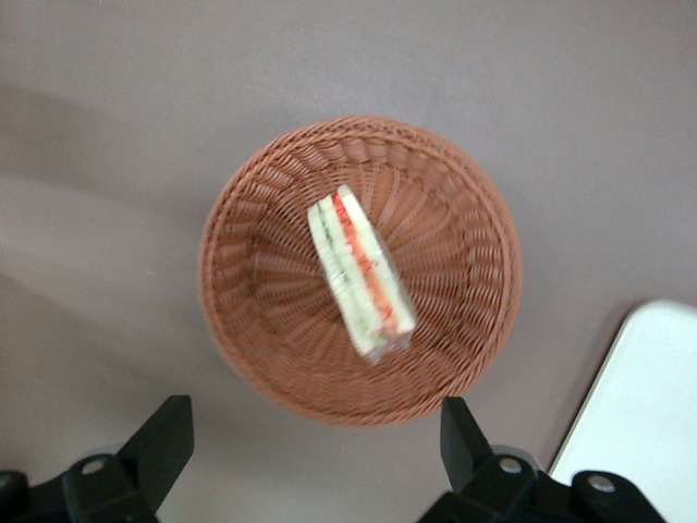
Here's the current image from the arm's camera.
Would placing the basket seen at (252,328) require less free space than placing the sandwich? no
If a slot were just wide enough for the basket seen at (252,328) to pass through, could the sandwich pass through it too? yes
